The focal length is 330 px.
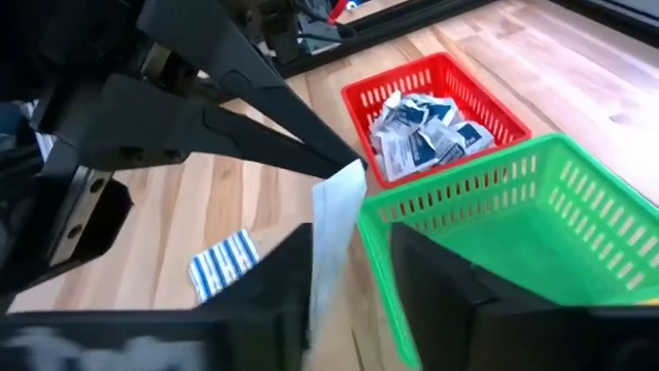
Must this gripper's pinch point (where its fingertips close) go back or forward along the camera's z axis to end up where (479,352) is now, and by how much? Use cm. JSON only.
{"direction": "back", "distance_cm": 5.0}

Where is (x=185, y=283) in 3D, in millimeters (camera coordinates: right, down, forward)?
(-131, 93, 308)

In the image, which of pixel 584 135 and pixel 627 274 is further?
pixel 584 135

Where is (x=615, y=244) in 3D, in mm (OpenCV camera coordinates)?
(172, 37, 198)

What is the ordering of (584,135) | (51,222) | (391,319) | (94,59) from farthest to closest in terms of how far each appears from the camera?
(584,135), (391,319), (51,222), (94,59)

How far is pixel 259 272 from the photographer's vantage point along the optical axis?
2.80 inches

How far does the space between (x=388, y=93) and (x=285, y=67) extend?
225 millimetres

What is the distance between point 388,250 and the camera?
0.833ft

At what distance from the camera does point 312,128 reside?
10.4cm

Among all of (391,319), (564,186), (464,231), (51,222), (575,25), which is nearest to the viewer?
(51,222)

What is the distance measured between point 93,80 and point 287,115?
0.189 feet

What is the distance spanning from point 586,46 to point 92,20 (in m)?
0.455

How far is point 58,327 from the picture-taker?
34 millimetres

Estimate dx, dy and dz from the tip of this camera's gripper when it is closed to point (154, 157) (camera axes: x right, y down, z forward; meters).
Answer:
(-0.072, -0.028, 0.009)

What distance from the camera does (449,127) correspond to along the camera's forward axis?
274mm

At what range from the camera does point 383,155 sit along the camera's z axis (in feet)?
0.920

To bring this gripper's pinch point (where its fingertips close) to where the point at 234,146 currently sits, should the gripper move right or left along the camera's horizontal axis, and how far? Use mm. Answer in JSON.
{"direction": "left", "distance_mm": 40}

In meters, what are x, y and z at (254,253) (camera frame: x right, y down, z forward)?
(-0.067, 0.063, 0.306)

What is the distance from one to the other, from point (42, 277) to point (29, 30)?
83 mm

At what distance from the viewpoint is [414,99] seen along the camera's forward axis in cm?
30.8

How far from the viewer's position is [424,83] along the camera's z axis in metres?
0.351

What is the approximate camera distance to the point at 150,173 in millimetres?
458

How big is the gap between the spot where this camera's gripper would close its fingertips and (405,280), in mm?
21

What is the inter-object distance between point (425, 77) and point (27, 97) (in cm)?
32.6

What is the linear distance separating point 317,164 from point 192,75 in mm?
58

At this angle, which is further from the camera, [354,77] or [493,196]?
[354,77]

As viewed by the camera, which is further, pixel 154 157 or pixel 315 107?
pixel 315 107
